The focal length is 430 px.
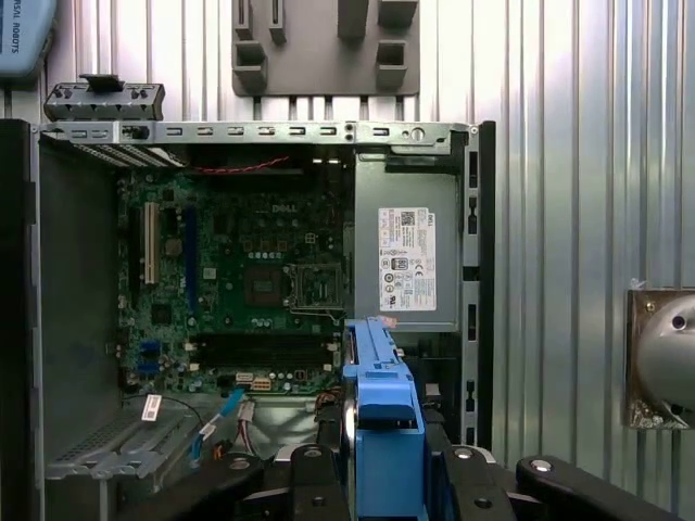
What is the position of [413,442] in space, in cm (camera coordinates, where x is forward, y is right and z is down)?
(12.9, 2.0, 5.3)

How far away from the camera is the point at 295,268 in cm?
45.7

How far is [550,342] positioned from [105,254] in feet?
1.619

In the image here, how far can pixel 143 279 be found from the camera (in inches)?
17.91

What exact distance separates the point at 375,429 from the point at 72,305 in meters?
0.359

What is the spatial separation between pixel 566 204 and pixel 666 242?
124 millimetres

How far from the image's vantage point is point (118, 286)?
46.0 centimetres

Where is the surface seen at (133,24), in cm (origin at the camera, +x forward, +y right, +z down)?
(47.2, -23.9, -26.9)

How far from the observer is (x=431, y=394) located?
327 mm

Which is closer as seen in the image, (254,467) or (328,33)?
(254,467)

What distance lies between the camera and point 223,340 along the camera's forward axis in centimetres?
45.9

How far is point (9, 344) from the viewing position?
30.6 centimetres

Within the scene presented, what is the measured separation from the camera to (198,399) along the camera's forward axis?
469 mm

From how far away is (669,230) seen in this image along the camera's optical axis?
0.485m

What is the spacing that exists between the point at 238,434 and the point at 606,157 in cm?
51.7

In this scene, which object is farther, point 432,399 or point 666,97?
point 666,97

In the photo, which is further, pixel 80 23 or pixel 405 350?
pixel 80 23

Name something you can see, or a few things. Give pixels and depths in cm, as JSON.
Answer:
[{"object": "disk", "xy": [380, 402], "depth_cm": 13.1}, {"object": "motherboard", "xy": [239, 282], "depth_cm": 46.2}]
